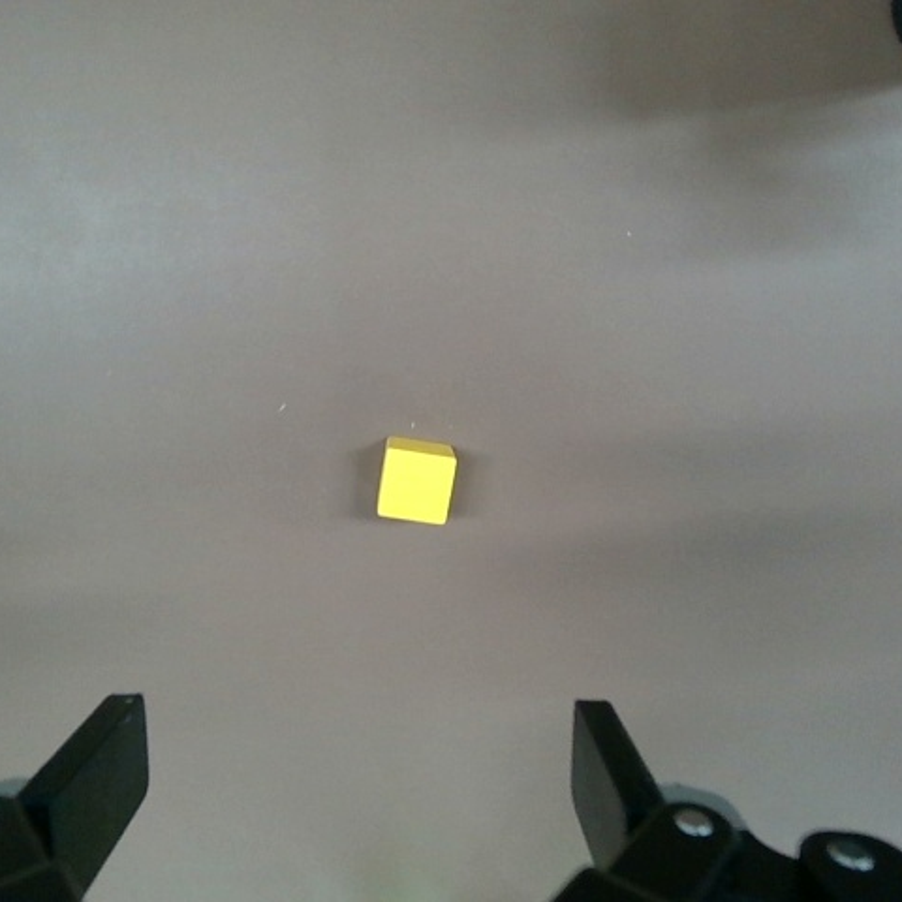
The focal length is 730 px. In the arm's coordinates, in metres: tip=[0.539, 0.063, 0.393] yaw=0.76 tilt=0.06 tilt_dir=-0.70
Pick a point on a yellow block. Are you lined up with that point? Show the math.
Yellow block: pixel (419, 468)
Spot straight below the gripper: (390, 453)
Gap right in the image ≈ 0.021 m
Gap up in the image ≈ -0.011 m
Image right, in the arm's axes = (cos(yaw), sin(yaw)) = (cos(0.76), sin(0.76)) = (0.725, 0.689)
Image up, in the arm's axes = (-sin(yaw), cos(yaw)) = (-0.689, 0.725)
Move = gap right × image right + gap up × image up = 0.021 × (0.725, 0.689) + (-0.011) × (-0.689, 0.725) = (0.023, 0.006) m
Target = tip + move = (0.539, 0.063) + (0.023, 0.006) = (0.562, 0.069) m
Length of the move = √(0.023² + 0.006²) = 0.024 m
Lined up (within 0.02 m)? 0.024 ≥ 0.02, so no
